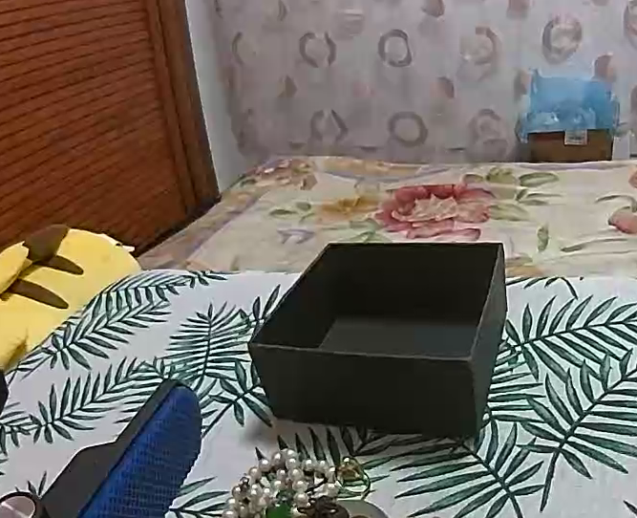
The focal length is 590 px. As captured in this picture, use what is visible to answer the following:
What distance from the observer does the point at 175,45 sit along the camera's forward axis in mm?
1467

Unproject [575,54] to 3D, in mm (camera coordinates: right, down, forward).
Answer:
(916, -747, 1905)

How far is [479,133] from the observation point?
2.15 m

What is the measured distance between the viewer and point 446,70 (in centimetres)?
209.1

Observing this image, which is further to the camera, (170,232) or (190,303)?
(170,232)

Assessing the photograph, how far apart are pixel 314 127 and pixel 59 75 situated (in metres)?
1.39

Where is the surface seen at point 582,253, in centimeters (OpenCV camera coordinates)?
(47.9, -0.6, 100.2)

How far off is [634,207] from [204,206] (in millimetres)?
1064

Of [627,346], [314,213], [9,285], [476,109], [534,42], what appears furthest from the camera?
[476,109]

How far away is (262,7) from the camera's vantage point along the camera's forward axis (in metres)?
2.22

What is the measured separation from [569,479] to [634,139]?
2.04m

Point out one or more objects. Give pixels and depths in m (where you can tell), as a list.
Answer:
- pearl strand (274, 482)
- bed (494, 209): 1.252 m

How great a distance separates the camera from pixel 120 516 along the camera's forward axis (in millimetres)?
85

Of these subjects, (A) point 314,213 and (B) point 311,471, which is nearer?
(B) point 311,471

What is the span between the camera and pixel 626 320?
353mm

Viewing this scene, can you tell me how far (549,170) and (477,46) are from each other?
86.0 cm

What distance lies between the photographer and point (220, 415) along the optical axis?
1.201ft

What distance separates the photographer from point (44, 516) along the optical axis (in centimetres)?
7.5
